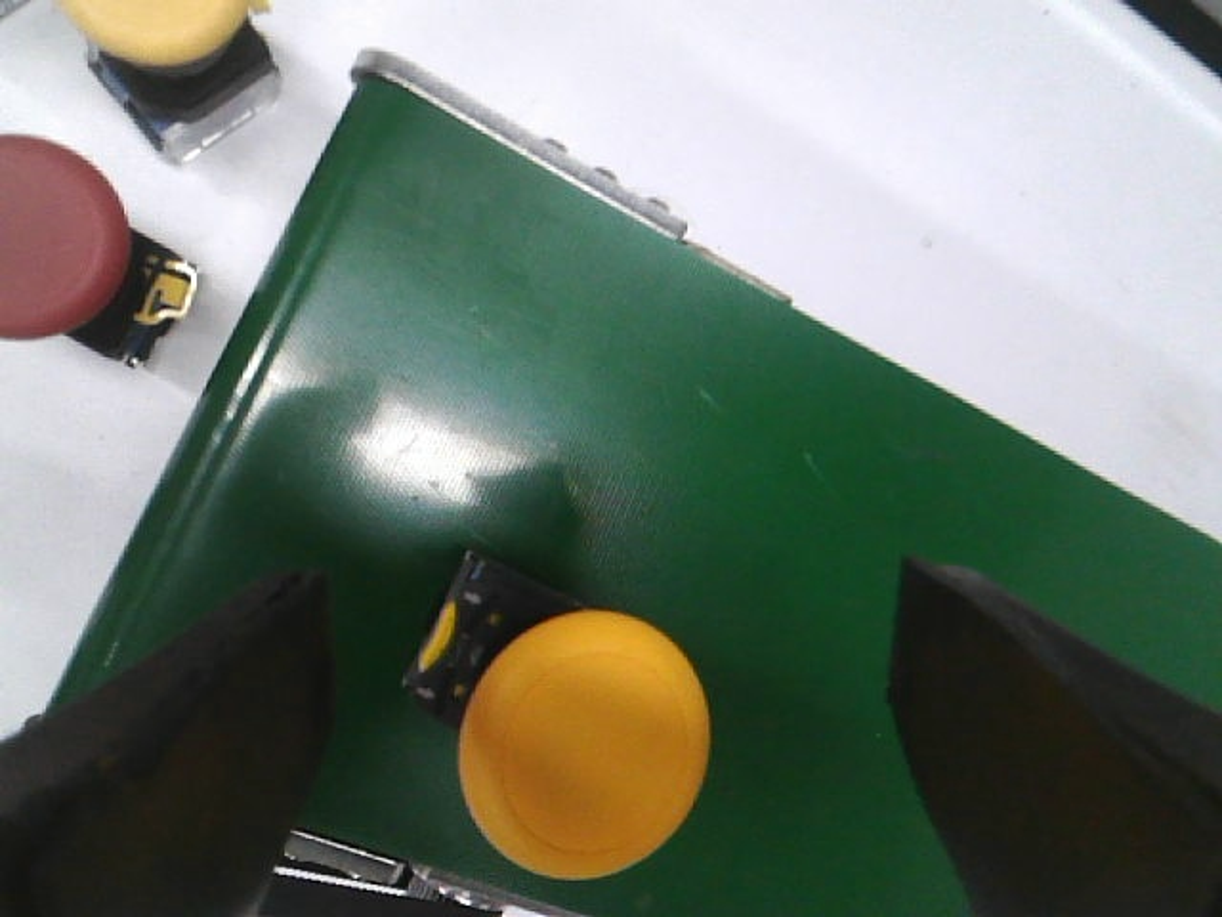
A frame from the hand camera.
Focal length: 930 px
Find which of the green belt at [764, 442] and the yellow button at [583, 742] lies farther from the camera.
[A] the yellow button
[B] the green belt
B
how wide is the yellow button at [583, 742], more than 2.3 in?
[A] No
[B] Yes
A
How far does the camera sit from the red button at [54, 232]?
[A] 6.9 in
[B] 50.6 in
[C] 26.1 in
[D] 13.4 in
A
